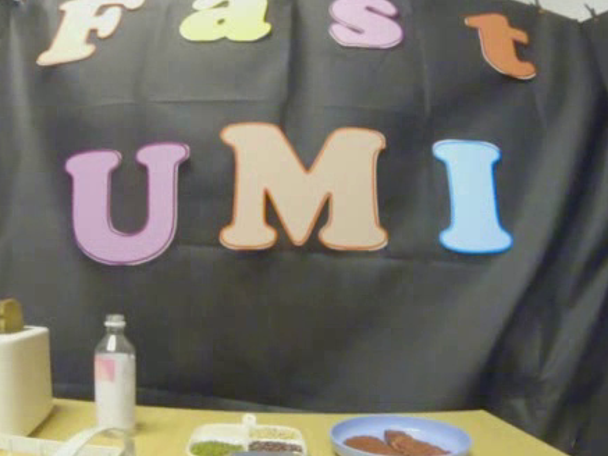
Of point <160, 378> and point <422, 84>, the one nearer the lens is point <160, 378>.
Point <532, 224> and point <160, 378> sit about 38.4 inches from each other.
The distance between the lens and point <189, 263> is 39.2 inches.
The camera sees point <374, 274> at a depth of 39.7 inches.
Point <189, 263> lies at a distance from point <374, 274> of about 16.3 inches.
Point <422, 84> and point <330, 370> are 33.7 inches apart.
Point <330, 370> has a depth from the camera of 38.1 inches.
